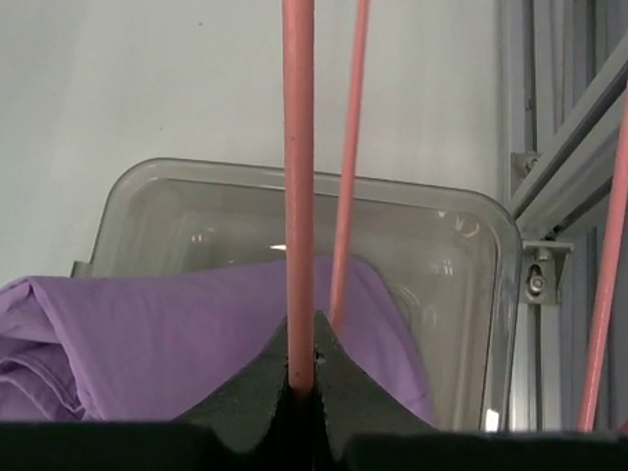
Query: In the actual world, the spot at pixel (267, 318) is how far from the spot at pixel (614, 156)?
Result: 0.206 meters
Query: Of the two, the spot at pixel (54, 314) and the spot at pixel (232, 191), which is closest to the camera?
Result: The spot at pixel (54, 314)
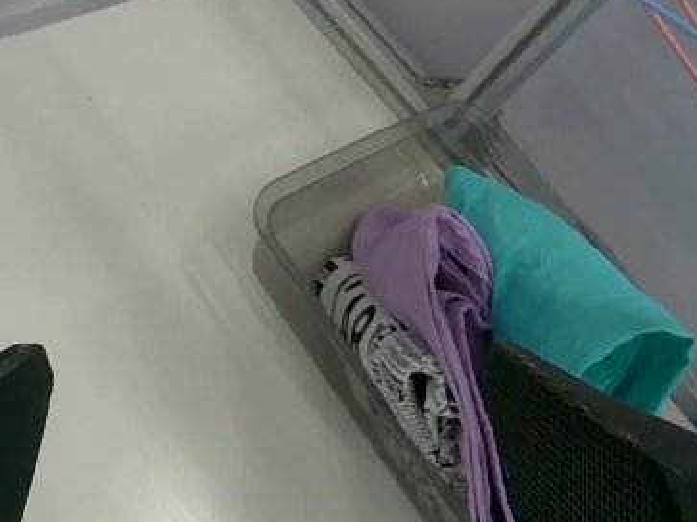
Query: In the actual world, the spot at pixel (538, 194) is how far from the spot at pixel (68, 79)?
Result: 0.475 meters
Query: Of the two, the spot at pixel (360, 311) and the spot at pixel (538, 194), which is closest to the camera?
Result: The spot at pixel (360, 311)
